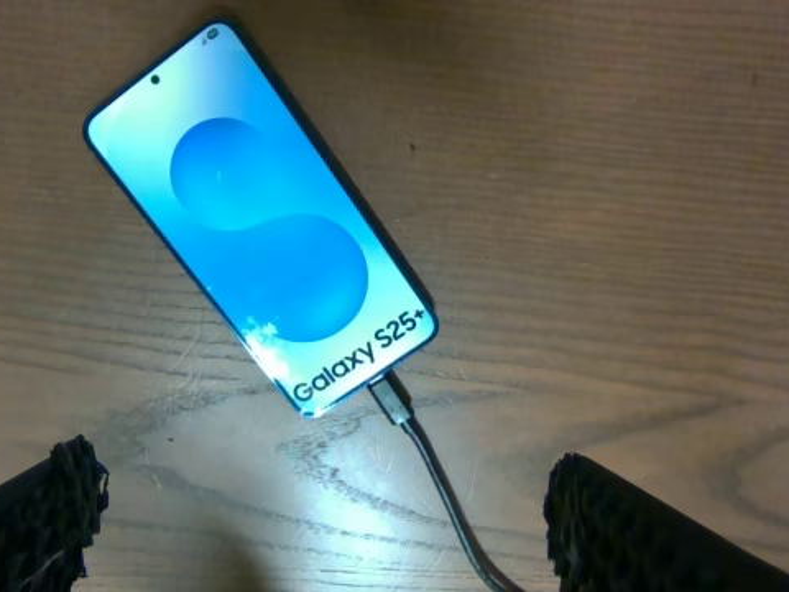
[INFO] longest extent of the phone near (206, 142): 15.6 centimeters
[INFO] gripper opening for the phone near (206, 142): 7.5 centimeters
[INFO] the phone near (206, 142) z distance from camera: 21.2 centimeters
